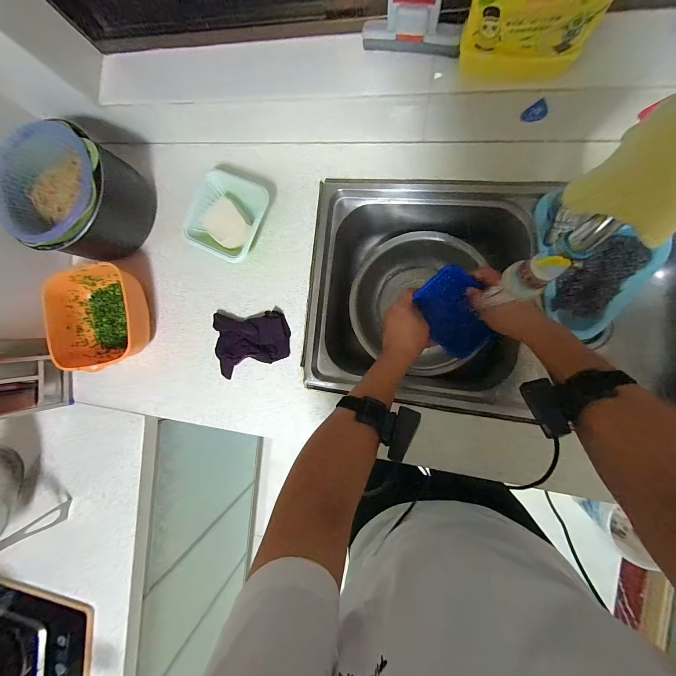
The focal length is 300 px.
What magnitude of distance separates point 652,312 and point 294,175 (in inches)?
30.95

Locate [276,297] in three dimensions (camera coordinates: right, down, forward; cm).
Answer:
(-12.4, -8.1, 59.8)

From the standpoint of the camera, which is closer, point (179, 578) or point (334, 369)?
point (334, 369)

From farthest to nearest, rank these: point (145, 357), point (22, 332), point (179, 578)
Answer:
point (22, 332)
point (179, 578)
point (145, 357)

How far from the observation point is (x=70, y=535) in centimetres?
68.7

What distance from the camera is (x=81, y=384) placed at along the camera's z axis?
2.223 feet

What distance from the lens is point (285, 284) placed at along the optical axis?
1.953ft

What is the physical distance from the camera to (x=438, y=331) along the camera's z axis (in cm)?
55.5

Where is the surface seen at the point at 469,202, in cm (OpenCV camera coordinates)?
(25.1, -25.9, 56.4)

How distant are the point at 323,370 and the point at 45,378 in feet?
1.968

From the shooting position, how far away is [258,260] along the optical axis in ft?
1.968

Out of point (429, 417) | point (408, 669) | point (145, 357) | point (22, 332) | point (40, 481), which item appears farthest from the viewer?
point (22, 332)

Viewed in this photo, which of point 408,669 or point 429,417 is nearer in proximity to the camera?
point 408,669

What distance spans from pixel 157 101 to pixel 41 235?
361 millimetres

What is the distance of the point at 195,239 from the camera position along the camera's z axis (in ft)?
1.956

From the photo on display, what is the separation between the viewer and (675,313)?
0.576 meters

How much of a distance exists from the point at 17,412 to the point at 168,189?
0.535 m

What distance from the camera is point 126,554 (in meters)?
0.677

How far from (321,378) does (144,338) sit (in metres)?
0.378

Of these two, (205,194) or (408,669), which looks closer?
(408,669)

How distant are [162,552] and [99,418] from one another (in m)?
0.426

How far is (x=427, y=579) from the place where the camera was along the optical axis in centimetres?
27.6

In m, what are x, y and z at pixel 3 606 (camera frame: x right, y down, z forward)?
(-0.886, 0.712, 0.783)
